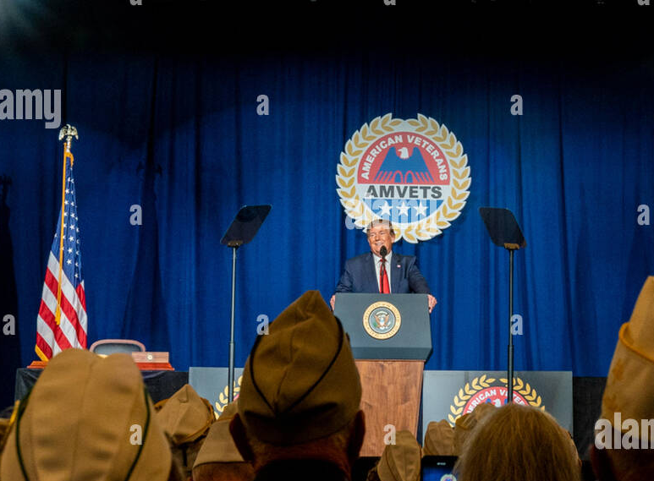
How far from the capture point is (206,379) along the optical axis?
6.17 metres

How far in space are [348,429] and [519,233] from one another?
3.54 metres

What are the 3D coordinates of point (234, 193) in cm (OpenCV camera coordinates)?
(-78, -40, 813)

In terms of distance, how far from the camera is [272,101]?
27.0 ft

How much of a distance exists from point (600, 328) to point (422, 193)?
6.18 ft

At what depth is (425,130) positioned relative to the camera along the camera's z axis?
26.5 ft

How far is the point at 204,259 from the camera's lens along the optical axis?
809 centimetres

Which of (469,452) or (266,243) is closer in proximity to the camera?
(469,452)

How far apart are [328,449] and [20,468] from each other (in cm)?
57

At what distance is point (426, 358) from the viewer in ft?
17.9

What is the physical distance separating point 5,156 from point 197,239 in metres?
1.79

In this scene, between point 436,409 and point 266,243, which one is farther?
point 266,243

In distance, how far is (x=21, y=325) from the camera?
8.09 m

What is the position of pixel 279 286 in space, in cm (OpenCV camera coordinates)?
(-40, 39, 805)

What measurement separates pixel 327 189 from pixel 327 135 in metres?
0.47

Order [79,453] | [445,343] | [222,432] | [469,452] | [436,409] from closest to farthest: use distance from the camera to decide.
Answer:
[79,453] < [469,452] < [222,432] < [436,409] < [445,343]

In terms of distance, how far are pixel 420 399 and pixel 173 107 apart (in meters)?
3.89

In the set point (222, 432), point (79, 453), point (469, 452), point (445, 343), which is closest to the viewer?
point (79, 453)

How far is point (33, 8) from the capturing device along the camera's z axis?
27.5ft

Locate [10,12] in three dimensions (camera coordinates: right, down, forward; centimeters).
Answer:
(-271, -196, 839)

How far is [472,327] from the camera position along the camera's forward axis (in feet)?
25.8

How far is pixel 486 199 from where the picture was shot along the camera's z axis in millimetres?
7965
